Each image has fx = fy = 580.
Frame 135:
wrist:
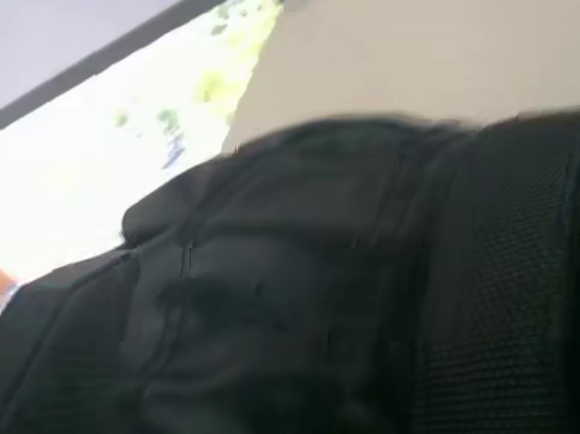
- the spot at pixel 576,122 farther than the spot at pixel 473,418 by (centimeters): 2
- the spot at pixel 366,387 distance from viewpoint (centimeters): 11
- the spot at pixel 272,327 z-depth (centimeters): 13
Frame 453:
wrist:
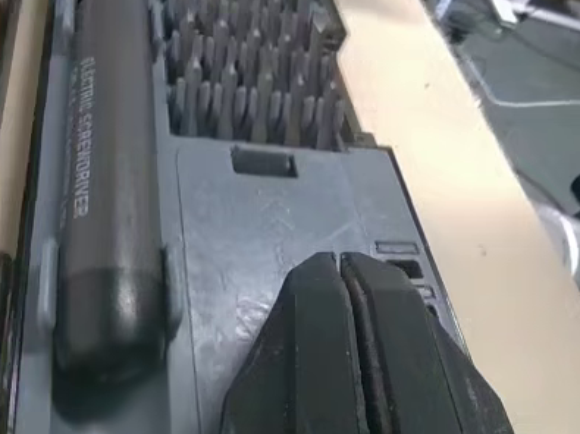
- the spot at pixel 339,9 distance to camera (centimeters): 21
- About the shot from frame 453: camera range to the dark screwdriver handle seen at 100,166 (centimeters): 10
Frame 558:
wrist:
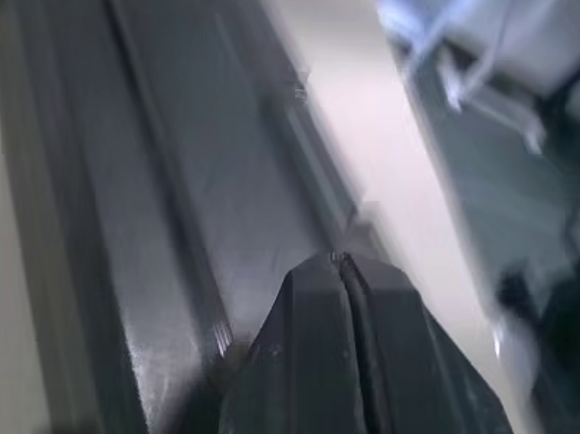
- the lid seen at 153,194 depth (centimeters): 12
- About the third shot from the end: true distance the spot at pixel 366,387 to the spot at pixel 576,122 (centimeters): 6
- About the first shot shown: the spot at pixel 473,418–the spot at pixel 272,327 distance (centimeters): 6
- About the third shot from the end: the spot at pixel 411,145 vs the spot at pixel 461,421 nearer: spot at pixel 461,421
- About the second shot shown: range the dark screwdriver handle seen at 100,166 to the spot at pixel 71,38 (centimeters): 5
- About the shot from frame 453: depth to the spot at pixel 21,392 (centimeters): 8
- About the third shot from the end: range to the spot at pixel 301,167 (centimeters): 15
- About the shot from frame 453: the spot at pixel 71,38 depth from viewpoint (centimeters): 13
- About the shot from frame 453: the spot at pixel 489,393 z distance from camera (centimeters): 7
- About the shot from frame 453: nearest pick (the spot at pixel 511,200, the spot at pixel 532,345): spot at pixel 532,345
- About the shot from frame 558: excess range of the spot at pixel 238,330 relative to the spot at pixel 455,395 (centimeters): 4
